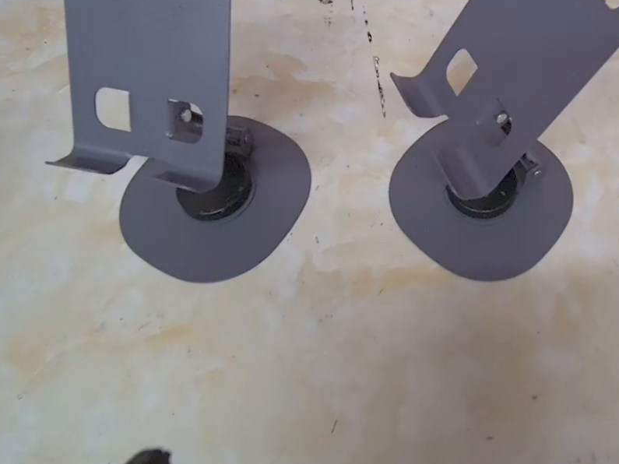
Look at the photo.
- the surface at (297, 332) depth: 225 mm
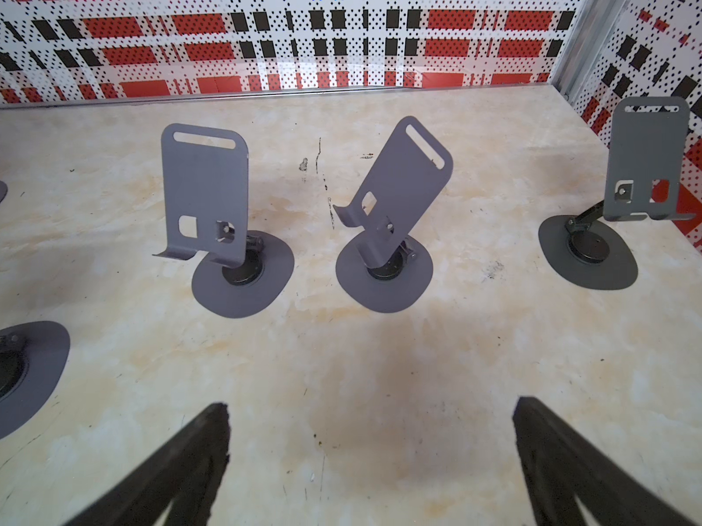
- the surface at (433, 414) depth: 199 mm
